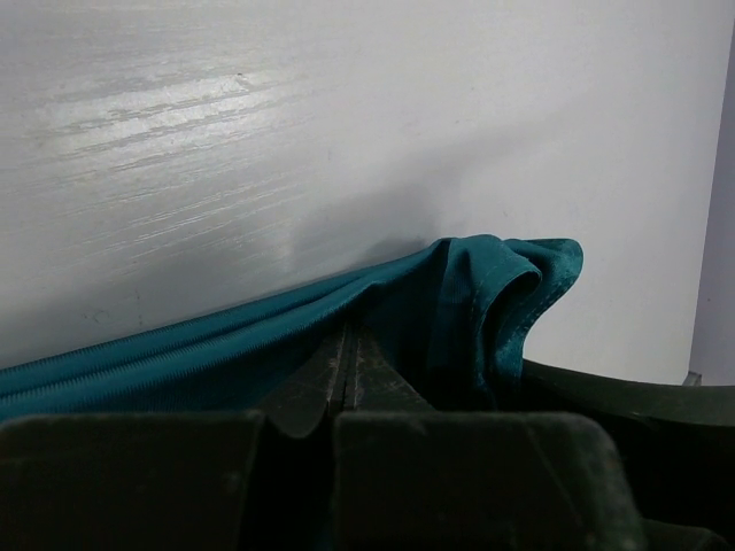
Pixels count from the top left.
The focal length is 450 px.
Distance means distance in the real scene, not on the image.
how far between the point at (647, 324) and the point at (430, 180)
35.3 centimetres

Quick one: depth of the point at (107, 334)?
10.3 centimetres

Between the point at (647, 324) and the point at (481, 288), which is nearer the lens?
the point at (481, 288)

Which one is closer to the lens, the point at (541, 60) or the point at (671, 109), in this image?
the point at (541, 60)

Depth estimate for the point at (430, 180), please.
17.1 centimetres

